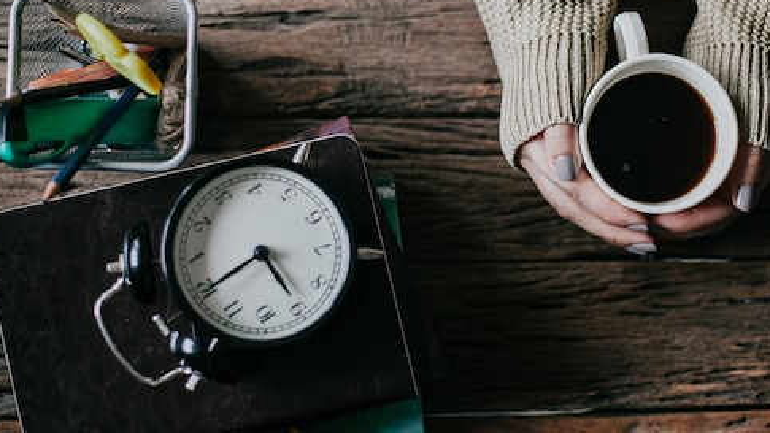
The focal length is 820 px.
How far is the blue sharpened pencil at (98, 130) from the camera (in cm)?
67.3
